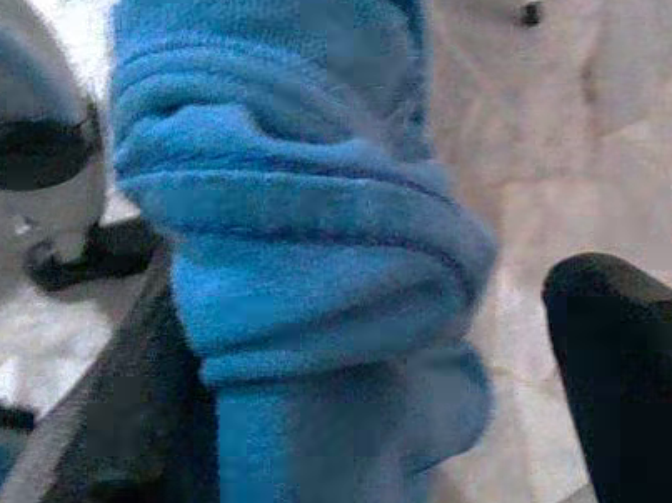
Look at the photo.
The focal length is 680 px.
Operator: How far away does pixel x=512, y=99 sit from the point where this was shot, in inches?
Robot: Roughly 37.5 in from the viewpoint.
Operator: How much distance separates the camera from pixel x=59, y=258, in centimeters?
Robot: Roughly 78.3 cm.
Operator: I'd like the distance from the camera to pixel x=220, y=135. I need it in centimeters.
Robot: Depth: 7.1 cm.
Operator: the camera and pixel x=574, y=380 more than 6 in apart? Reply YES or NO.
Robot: NO
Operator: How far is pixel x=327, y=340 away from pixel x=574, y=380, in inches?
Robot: I get 1.6 in.
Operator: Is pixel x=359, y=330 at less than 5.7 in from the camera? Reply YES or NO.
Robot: YES
